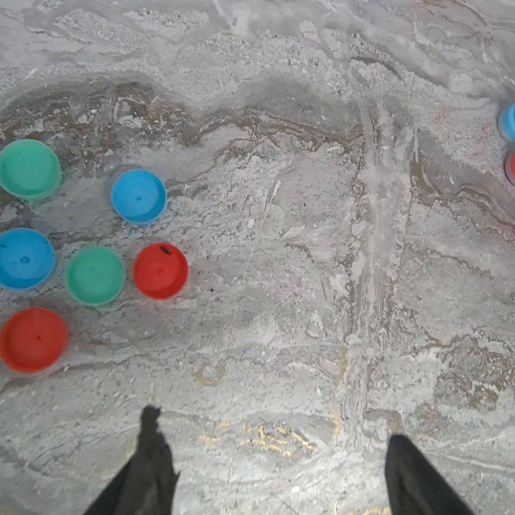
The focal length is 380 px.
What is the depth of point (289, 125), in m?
0.232
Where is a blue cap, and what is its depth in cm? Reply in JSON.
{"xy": [21, 258], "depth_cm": 17.4}
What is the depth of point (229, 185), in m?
0.215
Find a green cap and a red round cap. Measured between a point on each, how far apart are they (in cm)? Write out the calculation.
Green cap: pixel (25, 167), depth: about 18.0 cm
Red round cap: pixel (33, 341), depth: about 17.1 cm
Difference across the image: about 7.5 cm
Depth difference = 18.0 - 17.1 = 0.9 cm
Straight-line distance = sqrt(difference across the image^2 + depth difference^2) = sqrt(7.5^2 + 0.9^2) = 7.6 cm
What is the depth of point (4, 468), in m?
0.163
